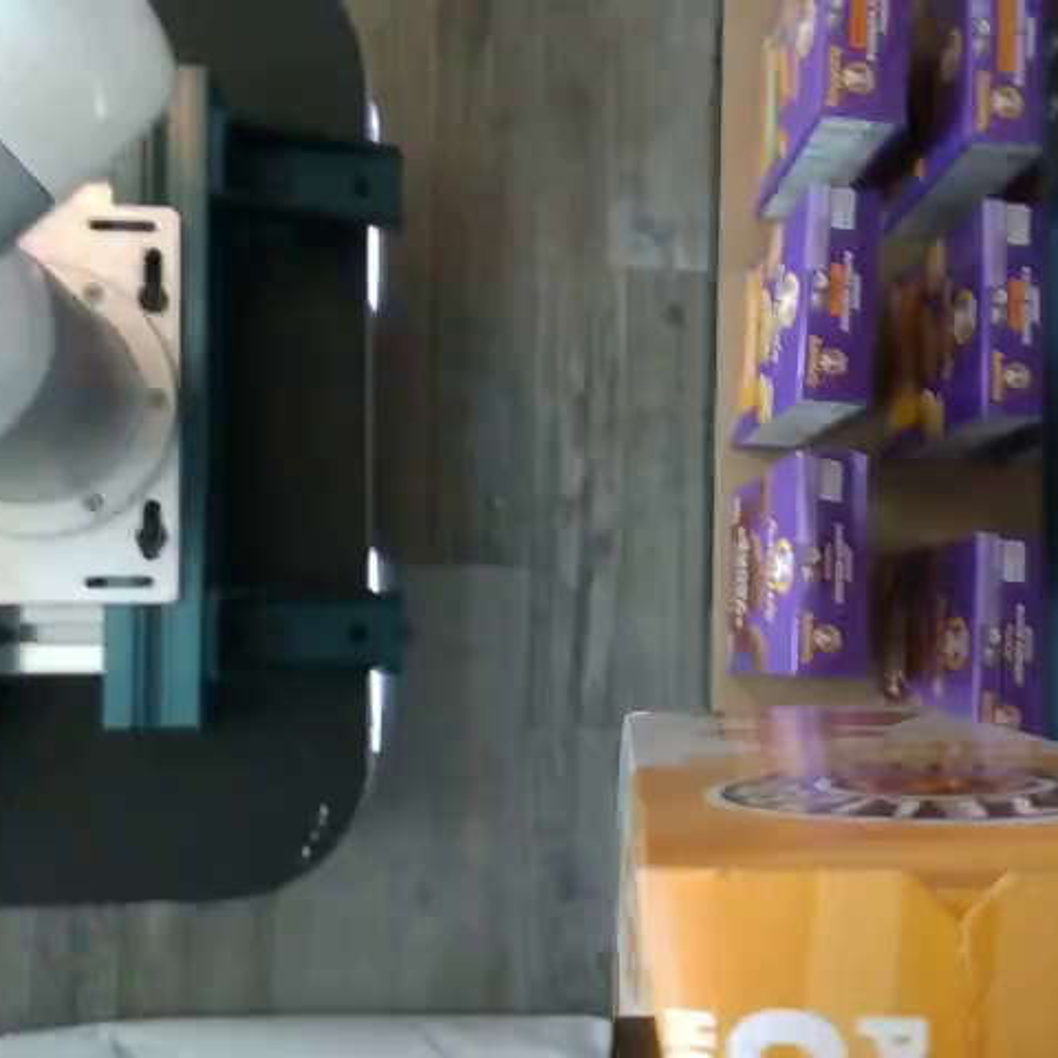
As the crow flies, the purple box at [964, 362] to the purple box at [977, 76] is 18 cm.
